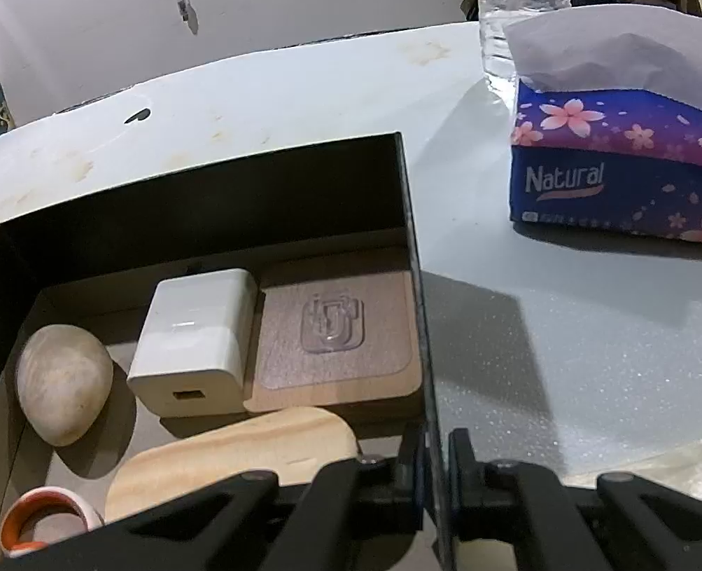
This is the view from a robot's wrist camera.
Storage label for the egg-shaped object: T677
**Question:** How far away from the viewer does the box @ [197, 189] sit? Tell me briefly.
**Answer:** 19.9 centimetres, roughly.

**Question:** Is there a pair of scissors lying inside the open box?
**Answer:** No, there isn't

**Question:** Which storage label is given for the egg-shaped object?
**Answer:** T677

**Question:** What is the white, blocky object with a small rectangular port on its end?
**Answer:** It is a USB power adapter.

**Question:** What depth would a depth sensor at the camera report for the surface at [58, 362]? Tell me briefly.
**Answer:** I'd say 18.7 centimetres.

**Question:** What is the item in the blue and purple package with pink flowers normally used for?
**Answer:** Wiping hands or faces

